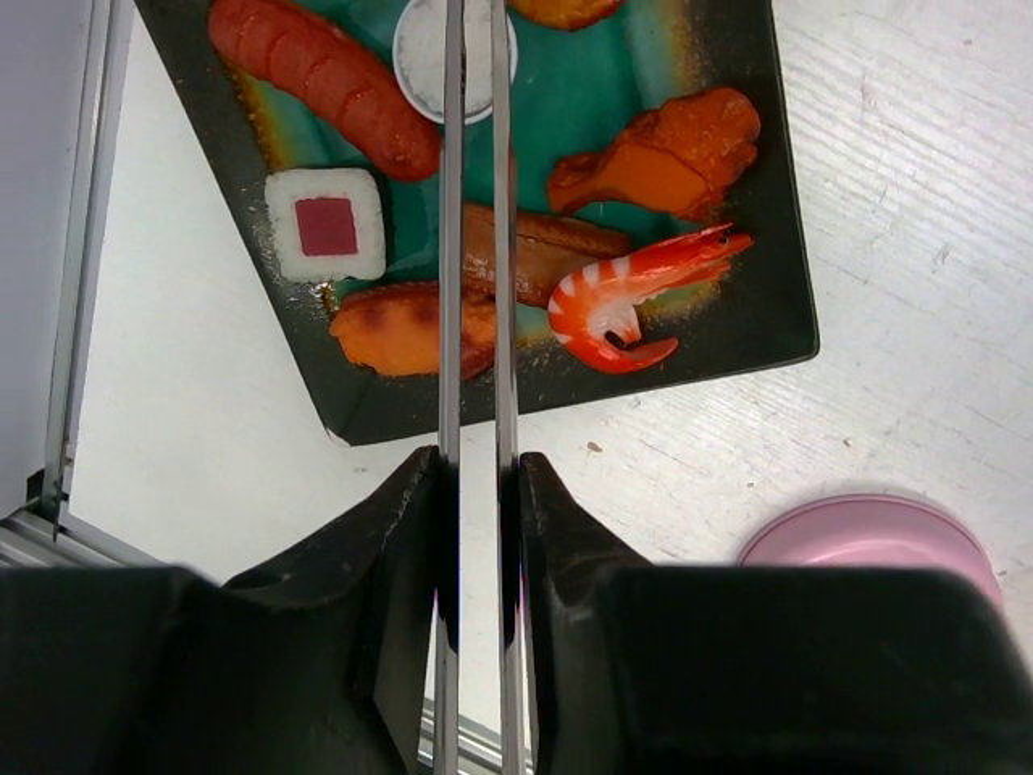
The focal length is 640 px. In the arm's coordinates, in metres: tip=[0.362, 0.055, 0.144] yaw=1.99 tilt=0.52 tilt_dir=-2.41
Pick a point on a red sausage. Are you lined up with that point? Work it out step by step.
Red sausage: pixel (278, 41)
Spot straight below the gripper: (544, 326)
Error right in the picture ~ -0.088 m
Error up in the picture ~ 0.102 m
Picture right, in the arm's axes = (cos(yaw), sin(yaw)) = (cos(1.99), sin(1.99)) = (-0.407, 0.913)
Picture up, in the arm's axes = (-sin(yaw), cos(yaw)) = (-0.913, -0.407)
Move = error right * picture right + error up * picture up = -0.088 * (-0.407, 0.913) + 0.102 * (-0.913, -0.407) = (-0.057, -0.122) m
Goal = tip + move = (0.362, 0.055) + (-0.057, -0.122) = (0.305, -0.067) m
Distance to move = sqrt((-0.057)**2 + (-0.122)**2) = 0.135 m
Lined up (within 0.02 m)? 0.135 >= 0.02, so no
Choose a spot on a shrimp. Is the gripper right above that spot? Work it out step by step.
Shrimp: pixel (593, 299)
Spot straight below the gripper: (544, 326)
Error right in the picture ~ 0.020 m
Error up in the picture ~ 0.017 m
Picture right, in the arm's axes = (cos(yaw), sin(yaw)) = (cos(1.99), sin(1.99)) = (-0.407, 0.913)
Picture up, in the arm's axes = (-sin(yaw), cos(yaw)) = (-0.913, -0.407)
Move = error right * picture right + error up * picture up = 0.020 * (-0.407, 0.913) + 0.017 * (-0.913, -0.407) = (-0.024, 0.011) m
Goal = tip + move = (0.362, 0.055) + (-0.024, 0.011) = (0.338, 0.066) m
Distance to move = sqrt((-0.024)**2 + 0.011**2) = 0.026 m
Lined up (within 0.02 m)? 0.026 >= 0.02, so no
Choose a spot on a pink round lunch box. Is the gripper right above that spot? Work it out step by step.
Pink round lunch box: pixel (874, 532)
Spot straight below the gripper: (544, 326)
Error right in the picture ~ 0.139 m
Error up in the picture ~ -0.079 m
Picture right, in the arm's axes = (cos(yaw), sin(yaw)) = (cos(1.99), sin(1.99)) = (-0.407, 0.913)
Picture up, in the arm's axes = (-sin(yaw), cos(yaw)) = (-0.913, -0.407)
Move = error right * picture right + error up * picture up = 0.139 * (-0.407, 0.913) + (-0.079) * (-0.913, -0.407) = (0.016, 0.159) m
Goal = tip + move = (0.362, 0.055) + (0.016, 0.159) = (0.378, 0.214) m
Distance to move = sqrt(0.016**2 + 0.159**2) = 0.160 m
Lined up (within 0.02 m)? 0.160 >= 0.02, so no
